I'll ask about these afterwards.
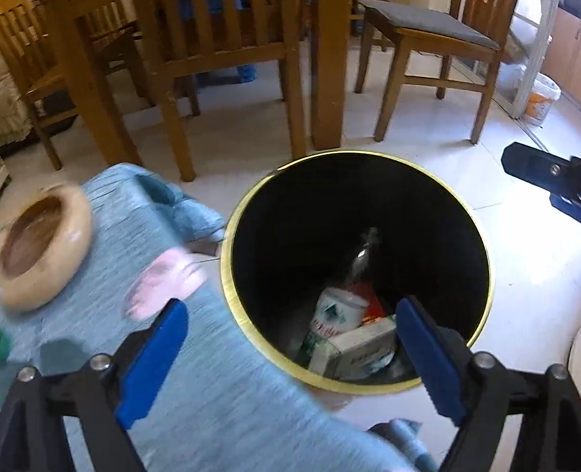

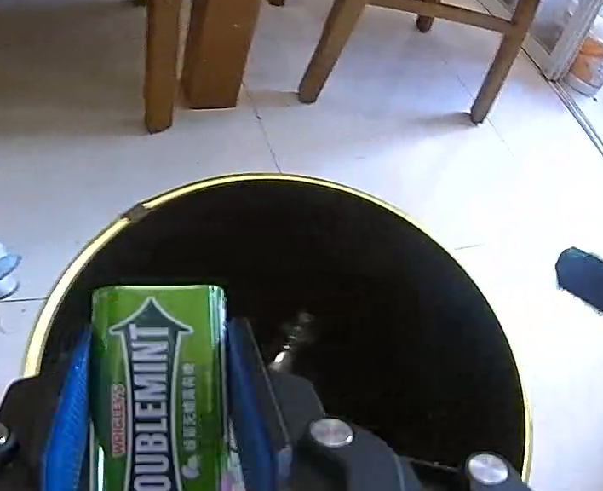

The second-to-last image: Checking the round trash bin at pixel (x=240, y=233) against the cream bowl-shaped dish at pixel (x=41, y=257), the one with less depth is the cream bowl-shaped dish.
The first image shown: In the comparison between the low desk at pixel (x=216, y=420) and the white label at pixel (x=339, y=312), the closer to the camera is the low desk.
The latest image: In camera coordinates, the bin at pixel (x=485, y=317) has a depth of 27.5 cm.
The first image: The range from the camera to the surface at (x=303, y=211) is 34.0 cm.
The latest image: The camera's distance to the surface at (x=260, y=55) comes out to 105.8 cm.
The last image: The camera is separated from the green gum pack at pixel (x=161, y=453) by 10.3 cm.
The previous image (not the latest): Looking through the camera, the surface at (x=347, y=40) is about 65.7 cm away.
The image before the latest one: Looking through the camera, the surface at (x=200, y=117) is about 113.3 cm away.
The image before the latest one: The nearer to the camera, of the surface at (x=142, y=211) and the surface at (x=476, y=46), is the surface at (x=142, y=211).
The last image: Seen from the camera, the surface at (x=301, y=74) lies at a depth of 105.9 cm.
